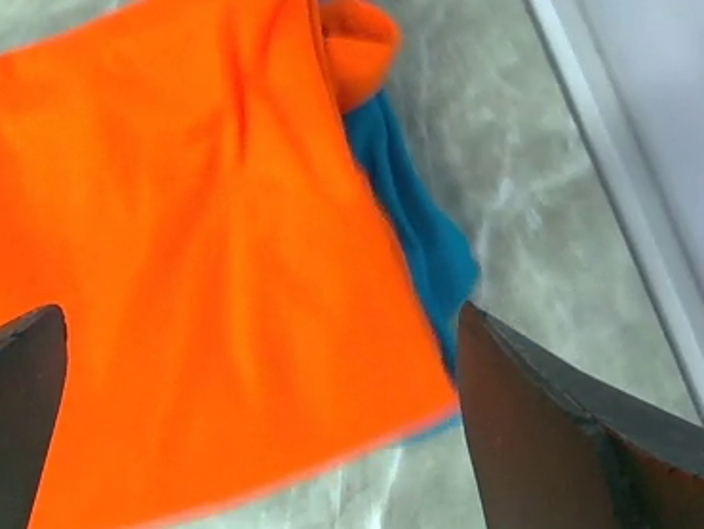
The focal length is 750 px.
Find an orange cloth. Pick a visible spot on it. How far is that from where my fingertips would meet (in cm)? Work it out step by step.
Where the fingertips would meet: pixel (256, 325), depth ≈ 14.9 cm
Orange cloth: pixel (143, 170), depth ≈ 28.5 cm
Forward = object depth - fingertip depth = 28.5 - 14.9 = 13.6 cm
Right of the fingertips ≈ -4.8 cm
Down from the fingertips ≈ -4.2 cm
Straight-line distance = √(forward² + right² + down²) = √(13.6² + (-4.8)² + (-4.2)²) = 15.0 cm
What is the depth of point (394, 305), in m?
0.279
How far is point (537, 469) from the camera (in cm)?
9.9
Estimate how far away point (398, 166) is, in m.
0.324
